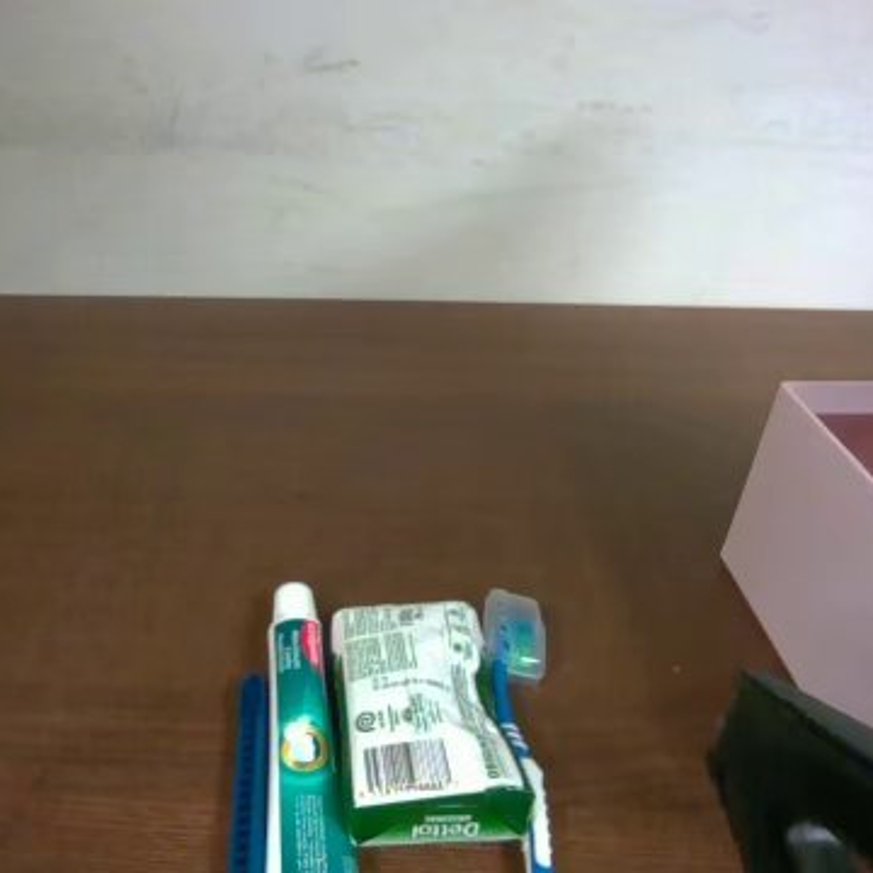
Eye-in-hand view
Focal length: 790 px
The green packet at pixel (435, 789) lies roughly 6 inches from the fingertips.
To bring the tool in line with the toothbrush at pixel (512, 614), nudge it right.
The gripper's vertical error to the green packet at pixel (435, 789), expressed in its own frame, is 5 inches down.
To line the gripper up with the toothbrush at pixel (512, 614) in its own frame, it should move 3 inches right and 5 inches down.
